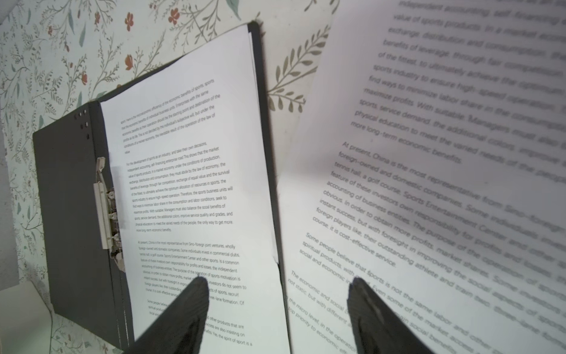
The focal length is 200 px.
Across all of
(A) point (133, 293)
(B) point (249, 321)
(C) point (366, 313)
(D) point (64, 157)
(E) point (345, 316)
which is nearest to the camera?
(C) point (366, 313)

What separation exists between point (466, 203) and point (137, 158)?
277mm

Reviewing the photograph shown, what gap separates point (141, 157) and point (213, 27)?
0.14 meters

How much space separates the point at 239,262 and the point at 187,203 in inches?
2.85

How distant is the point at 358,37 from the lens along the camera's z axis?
4.76 inches

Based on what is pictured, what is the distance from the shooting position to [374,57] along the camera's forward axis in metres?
0.12

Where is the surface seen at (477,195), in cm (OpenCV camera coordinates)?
(9.8, 0.9, 10.4)

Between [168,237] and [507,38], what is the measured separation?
273 mm

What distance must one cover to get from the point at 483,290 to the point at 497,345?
2.6cm

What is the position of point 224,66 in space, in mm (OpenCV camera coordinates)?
(-47, -82, 159)

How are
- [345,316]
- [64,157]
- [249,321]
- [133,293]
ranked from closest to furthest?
[345,316] < [249,321] < [133,293] < [64,157]

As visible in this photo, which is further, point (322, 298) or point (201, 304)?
point (322, 298)

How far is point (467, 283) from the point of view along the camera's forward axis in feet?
0.35

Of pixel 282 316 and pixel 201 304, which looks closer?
pixel 201 304

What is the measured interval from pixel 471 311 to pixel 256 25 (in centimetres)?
21.0

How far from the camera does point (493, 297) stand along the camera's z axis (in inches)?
4.11

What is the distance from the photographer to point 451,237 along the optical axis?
0.359ft

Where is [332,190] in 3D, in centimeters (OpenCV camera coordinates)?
(3.2, 0.8, 13.4)

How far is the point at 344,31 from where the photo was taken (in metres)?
0.12

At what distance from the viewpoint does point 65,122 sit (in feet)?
0.94

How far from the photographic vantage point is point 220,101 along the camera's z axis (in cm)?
16.3

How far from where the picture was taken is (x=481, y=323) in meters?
0.11

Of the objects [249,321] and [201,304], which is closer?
[201,304]
